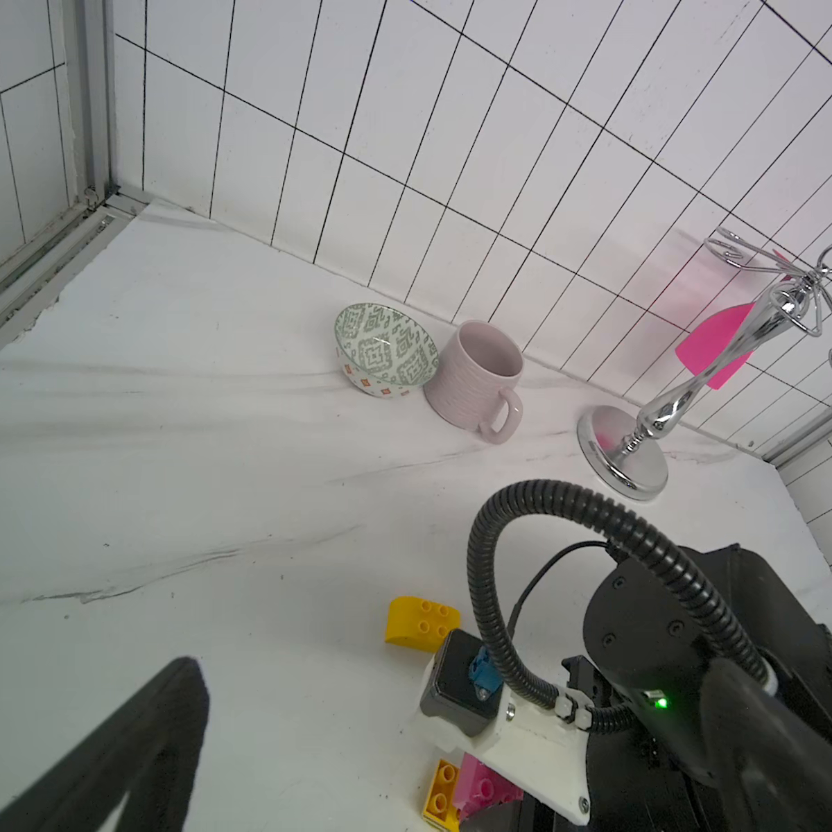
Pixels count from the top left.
- axial distance tip to the lilac mug: 15.9in
- left or right the lilac mug: right
